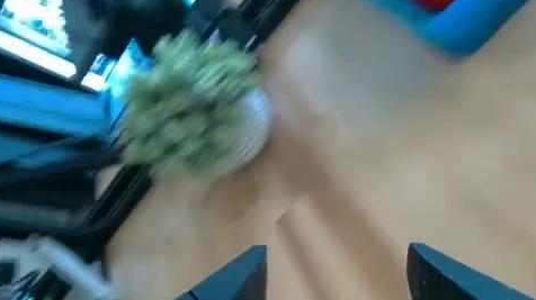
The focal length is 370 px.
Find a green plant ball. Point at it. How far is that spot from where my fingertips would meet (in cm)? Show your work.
Where the fingertips would meet: pixel (341, 259), depth ~ 10.9 cm
Green plant ball: pixel (193, 100), depth ~ 32.2 cm
Ahead = object depth - fingertip depth = 32.2 - 10.9 = 21.3 cm
Right of the fingertips ~ -11.0 cm
Down from the fingertips ~ -10.4 cm
Straight-line distance = sqrt(ahead**2 + right**2 + down**2) = sqrt(21.3**2 + (-11.0)**2 + (-10.4)**2) = 26.1 cm
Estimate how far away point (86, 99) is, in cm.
298.0
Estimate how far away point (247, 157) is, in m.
0.387
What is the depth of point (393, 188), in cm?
29.9
